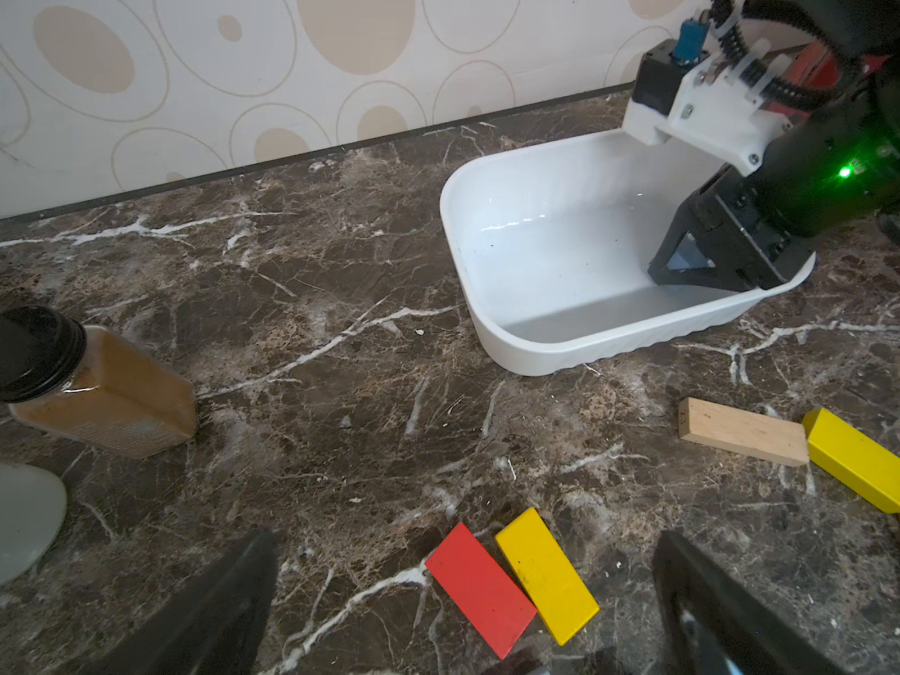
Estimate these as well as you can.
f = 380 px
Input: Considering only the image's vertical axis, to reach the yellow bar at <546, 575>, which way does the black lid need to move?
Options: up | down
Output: down
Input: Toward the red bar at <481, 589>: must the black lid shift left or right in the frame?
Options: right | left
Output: right
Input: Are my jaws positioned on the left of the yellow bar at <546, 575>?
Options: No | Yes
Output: Yes
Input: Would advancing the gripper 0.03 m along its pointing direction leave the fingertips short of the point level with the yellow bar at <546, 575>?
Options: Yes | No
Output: Yes
